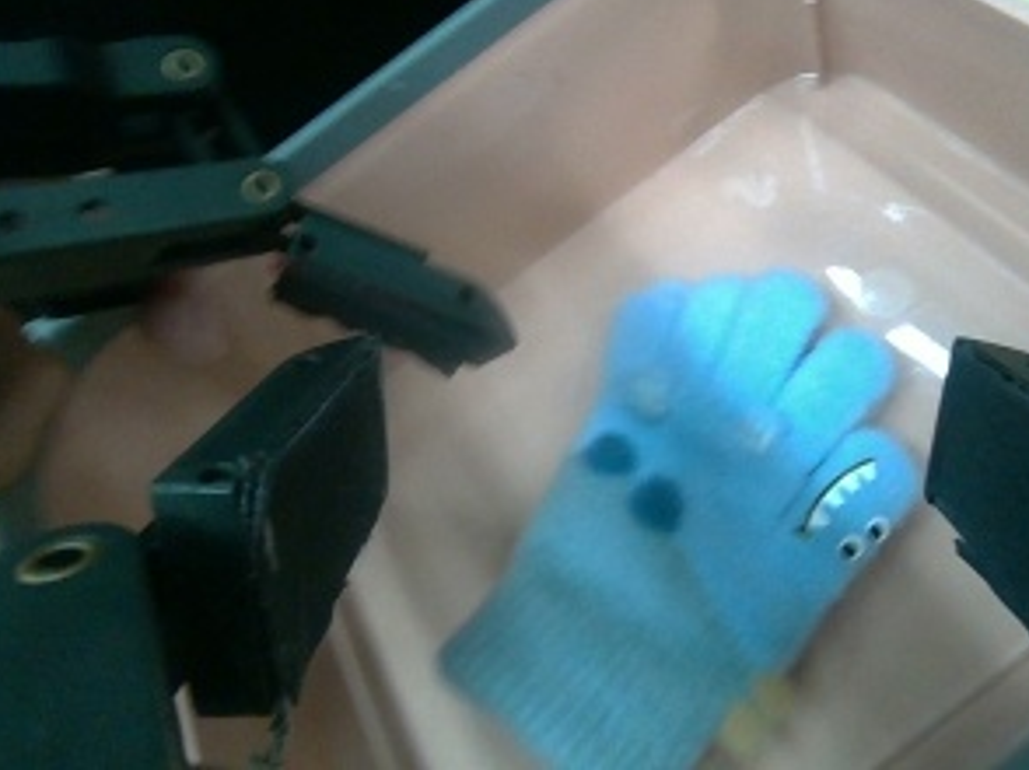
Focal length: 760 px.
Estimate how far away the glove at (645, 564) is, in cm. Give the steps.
True span ≈ 12.3 cm
Opposite edges: (516, 730), (826, 332)
Apparent span = √((826 − 516)² + (730 − 332)²) = 504 px
Depth = focal length × true span / apparent span = 760 × 12.3 / 504 = 18.5 cm
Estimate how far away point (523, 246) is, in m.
0.251
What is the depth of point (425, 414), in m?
0.248
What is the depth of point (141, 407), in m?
0.208
